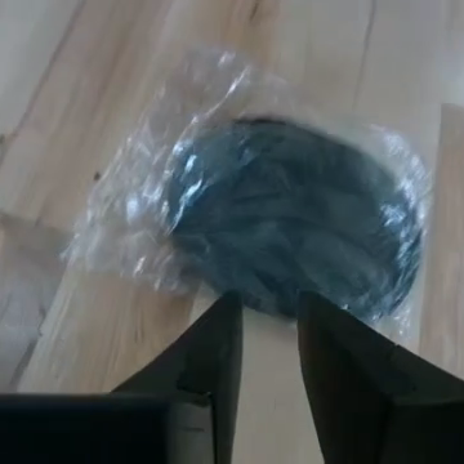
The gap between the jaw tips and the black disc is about 0.05 metres.
